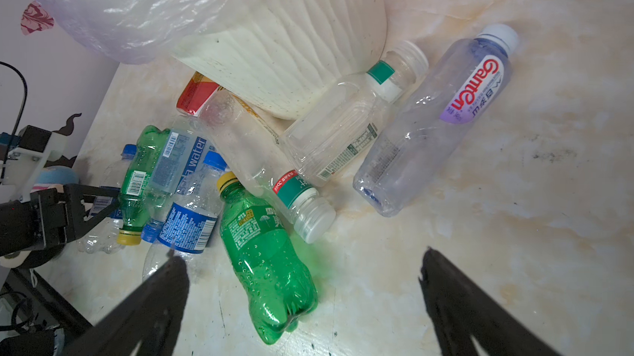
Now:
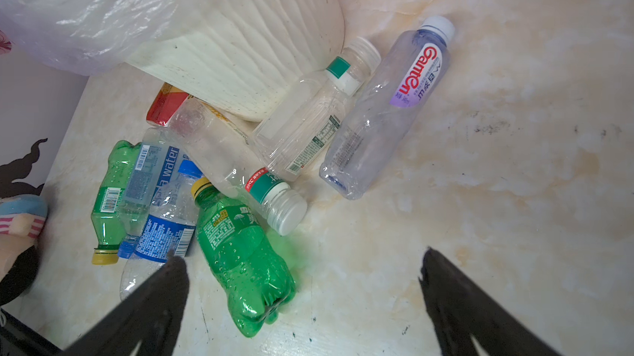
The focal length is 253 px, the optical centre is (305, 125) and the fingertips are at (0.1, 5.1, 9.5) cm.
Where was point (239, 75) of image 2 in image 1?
[277, 73]
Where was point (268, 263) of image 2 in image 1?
[290, 267]
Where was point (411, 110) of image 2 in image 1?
[461, 128]
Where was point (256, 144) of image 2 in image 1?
[286, 145]
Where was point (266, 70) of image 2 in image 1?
[304, 70]
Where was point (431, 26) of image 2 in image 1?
[492, 35]
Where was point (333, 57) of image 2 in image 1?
[375, 61]
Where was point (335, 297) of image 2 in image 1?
[359, 314]
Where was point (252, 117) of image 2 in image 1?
[283, 114]
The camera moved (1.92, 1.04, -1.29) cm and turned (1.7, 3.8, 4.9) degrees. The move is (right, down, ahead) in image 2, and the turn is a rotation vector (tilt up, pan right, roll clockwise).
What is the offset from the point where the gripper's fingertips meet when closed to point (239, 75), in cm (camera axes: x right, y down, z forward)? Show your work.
Same point in image 1: (277, 73)
Lens distortion: small
Without the rotation = (277, 73) rotated by (-1.7, -3.8, -4.9) degrees = (256, 84)
Parallax in x = 256 - 239 = 17 px
Pixels from centre = 256 - 305 = -49 px
Depth = (focal length * move right - pixels from centre * move ahead) / parallax = (253 * 1.92 - (-49) * (-1.29)) / 17 = (485.76 - 63.21) / 17 = 422.55 / 17 = 24.9 cm
Right of the camera ≈ -6.5 cm
Down from the camera ≈ -4.6 cm
Offset = (right, down, depth) - fingertips = (-6.5, -4.6, 24.9) - (0.1, 5.1, 9.5) = (-6.6, -9.7, 15.4) cm
Is that point where the fingertips would close? no
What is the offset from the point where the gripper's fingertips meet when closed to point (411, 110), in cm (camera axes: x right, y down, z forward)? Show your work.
Same point in image 1: (461, 128)
Lens distortion: small
Without the rotation = (461, 128) rotated by (-1.7, -3.8, -4.9) degrees = (439, 123)
Parallax in x = 439 - 411 = 28 px
Pixels from centre = 439 - 305 = 134 px
Depth = (focal length * move right - pixels from centre * move ahead) / parallax = (253 * 1.92 - 134 * (-1.29)) / 28 = (485.76 - (-172.86)) / 28 = 658.62 / 28 = 23.5 cm
Right of the camera ≈ 9.8 cm
Down from the camera ≈ -1.2 cm
Offset = (right, down, depth) - fingertips = (9.8, -1.2, 23.5) - (0.1, 5.1, 9.5) = (9.7, -6.3, 14.0) cm
Is that point where the fingertips would close? no
